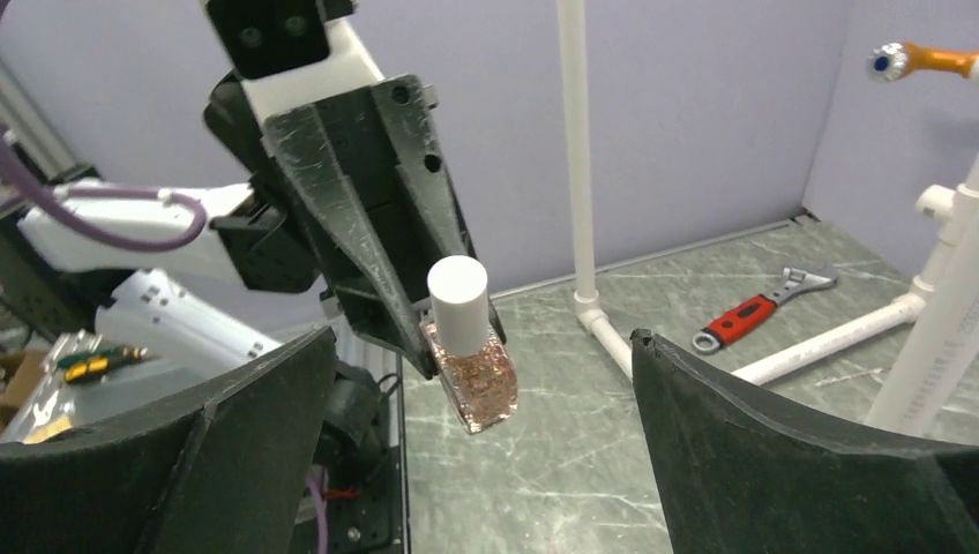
Is the white cap more than 2.7 centimeters in width? (Y/N)
N
Sanity check: how long is the white cap really? Round it. Tell me briefly.
It comes to about 3 centimeters.
Which is the more distant of the white cap and the red-handled wrench? Tell me briefly.
The more distant is the red-handled wrench.
